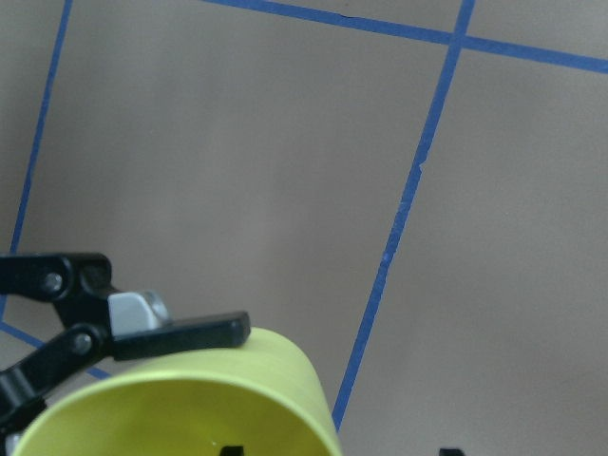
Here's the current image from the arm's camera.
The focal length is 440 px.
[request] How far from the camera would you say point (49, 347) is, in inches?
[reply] About 6.0 in.
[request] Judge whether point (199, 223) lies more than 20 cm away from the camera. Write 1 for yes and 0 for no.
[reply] 1
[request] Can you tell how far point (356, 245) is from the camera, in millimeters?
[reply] 378 mm.
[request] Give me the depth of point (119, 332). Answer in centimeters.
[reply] It's about 16.0 cm away.
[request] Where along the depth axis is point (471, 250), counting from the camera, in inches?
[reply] It's roughly 13.9 in from the lens.
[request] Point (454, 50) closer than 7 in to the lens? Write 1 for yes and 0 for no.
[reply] 0
